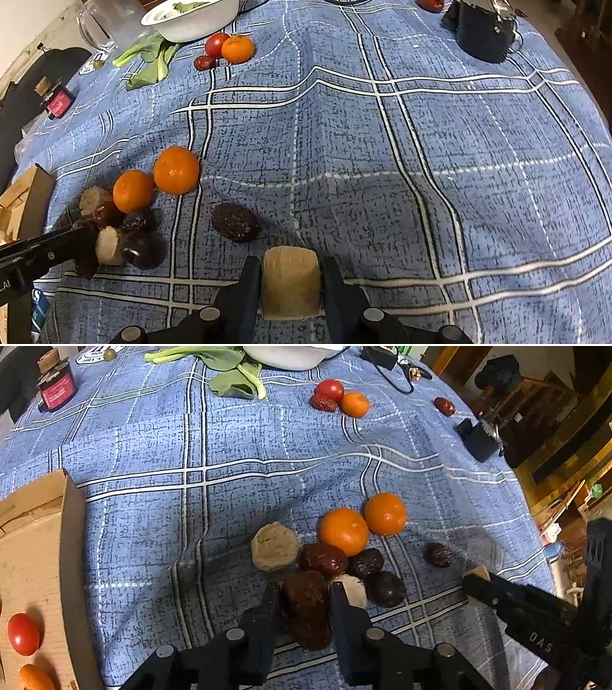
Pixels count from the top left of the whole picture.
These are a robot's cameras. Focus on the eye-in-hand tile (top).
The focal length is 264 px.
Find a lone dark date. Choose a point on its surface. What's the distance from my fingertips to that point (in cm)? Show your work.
Where the fingertips would meet: at (289, 267), depth ~ 12.9 cm
Lone dark date: at (235, 221), depth ~ 14.1 cm
Forward = object depth - fingertip depth = 14.1 - 12.9 = 1.2 cm
Right of the fingertips ~ -3.0 cm
Down from the fingertips ~ -2.2 cm
Straight-line distance = sqrt(forward**2 + right**2 + down**2) = sqrt(1.2**2 + (-3.0)**2 + (-2.2)**2) = 3.9 cm
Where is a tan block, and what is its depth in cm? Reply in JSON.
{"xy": [290, 282], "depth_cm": 10.5}
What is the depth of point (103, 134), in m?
0.254
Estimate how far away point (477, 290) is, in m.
0.100
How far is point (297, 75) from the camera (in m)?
0.197
